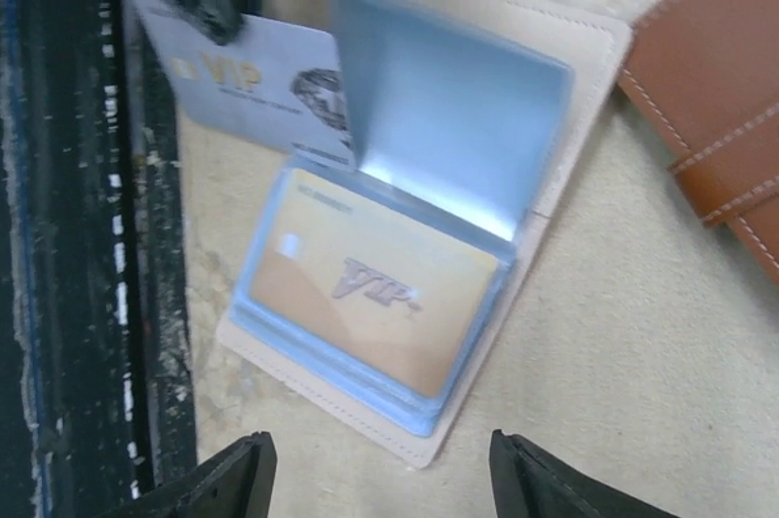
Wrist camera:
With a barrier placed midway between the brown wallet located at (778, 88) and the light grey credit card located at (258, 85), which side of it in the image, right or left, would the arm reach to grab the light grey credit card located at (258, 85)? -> Left.
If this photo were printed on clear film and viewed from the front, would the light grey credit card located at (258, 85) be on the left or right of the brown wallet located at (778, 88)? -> Left.
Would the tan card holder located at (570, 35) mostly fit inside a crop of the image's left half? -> No.
